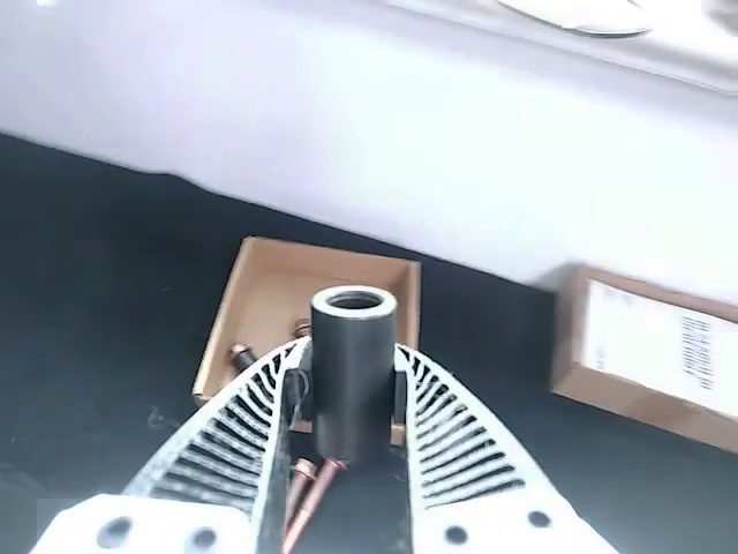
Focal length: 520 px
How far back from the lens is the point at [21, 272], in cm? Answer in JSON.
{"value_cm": 48.8}
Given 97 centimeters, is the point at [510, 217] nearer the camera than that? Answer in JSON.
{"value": true}
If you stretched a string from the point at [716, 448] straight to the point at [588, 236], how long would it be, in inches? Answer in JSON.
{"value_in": 8.0}
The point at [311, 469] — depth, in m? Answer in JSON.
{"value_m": 0.390}
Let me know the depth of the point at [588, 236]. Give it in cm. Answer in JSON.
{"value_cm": 45.5}
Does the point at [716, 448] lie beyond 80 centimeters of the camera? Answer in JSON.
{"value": false}
